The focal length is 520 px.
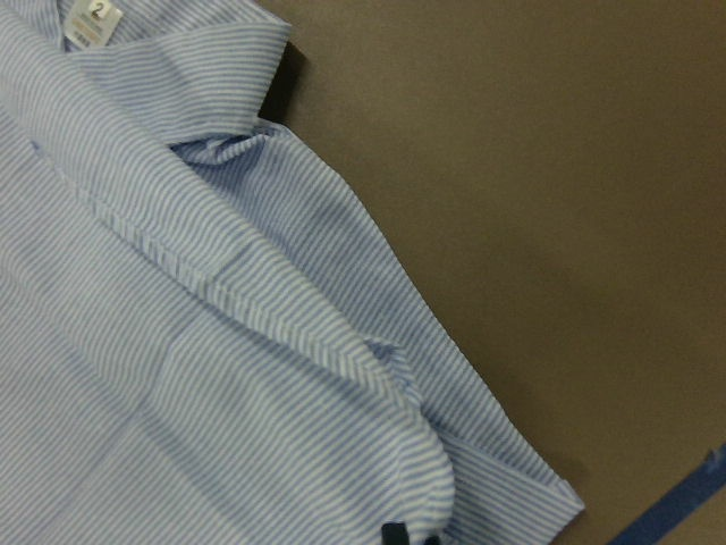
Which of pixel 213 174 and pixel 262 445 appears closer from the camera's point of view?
pixel 262 445

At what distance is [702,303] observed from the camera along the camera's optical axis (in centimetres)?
18.5

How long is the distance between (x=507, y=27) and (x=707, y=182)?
0.306 feet

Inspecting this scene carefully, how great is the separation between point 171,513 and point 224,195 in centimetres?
12.2

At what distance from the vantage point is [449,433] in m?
0.193

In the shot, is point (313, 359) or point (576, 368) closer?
point (313, 359)

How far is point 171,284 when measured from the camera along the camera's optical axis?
0.194m

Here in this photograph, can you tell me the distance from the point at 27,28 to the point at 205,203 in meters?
0.115

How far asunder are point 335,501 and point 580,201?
136 millimetres

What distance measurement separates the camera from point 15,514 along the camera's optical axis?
0.686 feet

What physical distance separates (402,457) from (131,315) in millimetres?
115

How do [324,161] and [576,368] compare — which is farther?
[324,161]

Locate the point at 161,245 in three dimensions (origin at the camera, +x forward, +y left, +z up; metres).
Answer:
(0.187, 0.072, 0.009)

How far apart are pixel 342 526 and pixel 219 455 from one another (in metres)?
0.052

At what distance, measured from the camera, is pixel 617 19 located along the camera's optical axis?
0.197 metres

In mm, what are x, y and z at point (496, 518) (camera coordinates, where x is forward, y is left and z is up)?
(186, -47, -88)

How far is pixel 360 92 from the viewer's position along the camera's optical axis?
0.212m

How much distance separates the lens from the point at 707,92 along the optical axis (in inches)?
7.46

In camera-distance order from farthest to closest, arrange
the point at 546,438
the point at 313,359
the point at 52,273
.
the point at 52,273 > the point at 546,438 > the point at 313,359

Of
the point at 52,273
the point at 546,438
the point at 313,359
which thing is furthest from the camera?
the point at 52,273

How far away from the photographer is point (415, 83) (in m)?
0.208

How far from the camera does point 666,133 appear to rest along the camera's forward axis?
191 mm

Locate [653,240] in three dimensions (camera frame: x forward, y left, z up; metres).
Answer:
(0.189, -0.104, 0.011)
